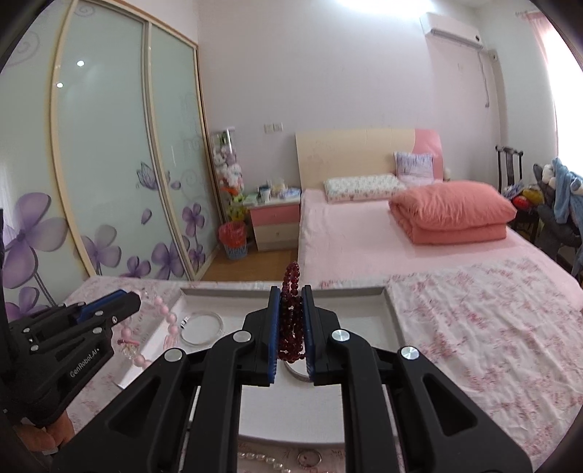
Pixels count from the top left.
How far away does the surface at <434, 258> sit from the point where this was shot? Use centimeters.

Around 87.8 cm.

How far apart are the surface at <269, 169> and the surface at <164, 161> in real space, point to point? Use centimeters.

Around 103.7 cm.

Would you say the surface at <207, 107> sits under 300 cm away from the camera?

Yes.

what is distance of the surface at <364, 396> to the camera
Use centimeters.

Around 4.8 cm.

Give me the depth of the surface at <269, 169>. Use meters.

Around 2.133 m.

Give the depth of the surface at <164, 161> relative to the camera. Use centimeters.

Around 138.4 cm.

